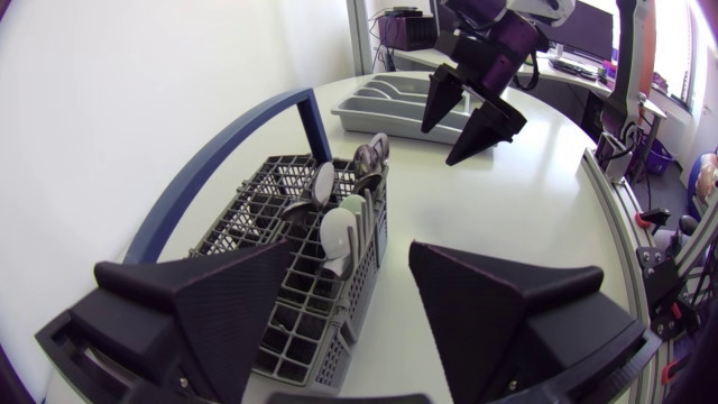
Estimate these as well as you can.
Query: What distance is the spot at pixel (355, 329) from the camera at?
Result: Maybe 21.2 cm.
Query: What distance is the spot at pixel (500, 51) from the camera at?
Result: Maybe 21.4 cm.
Query: What distance is the spot at pixel (153, 251) from the camera at?
Result: Maybe 8.9 cm.
